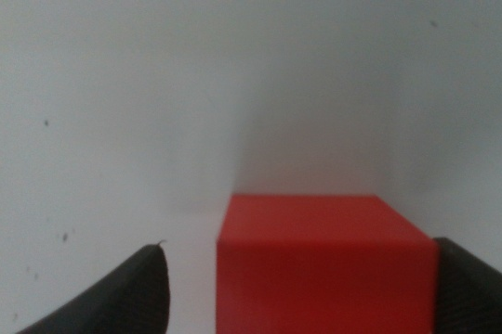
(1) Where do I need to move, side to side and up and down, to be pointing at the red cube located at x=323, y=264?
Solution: 0.005 m to the right and 0.010 m up in the gripper's frame.
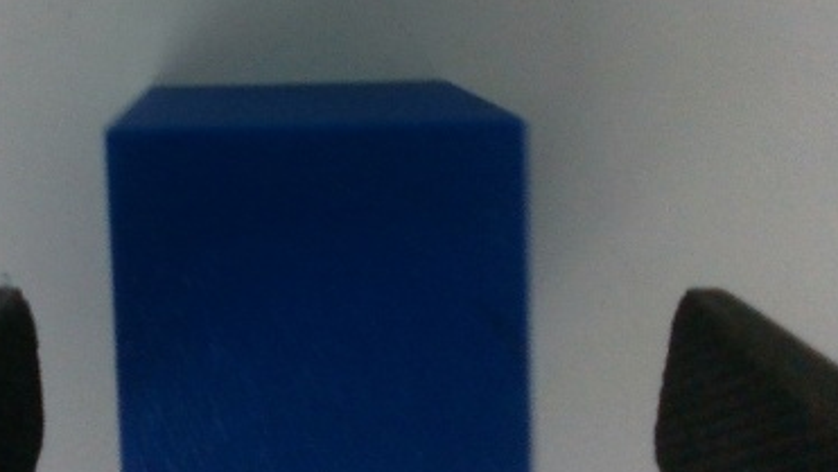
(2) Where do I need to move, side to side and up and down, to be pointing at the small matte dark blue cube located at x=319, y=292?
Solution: 0.003 m to the left and 0.012 m up in the gripper's frame.
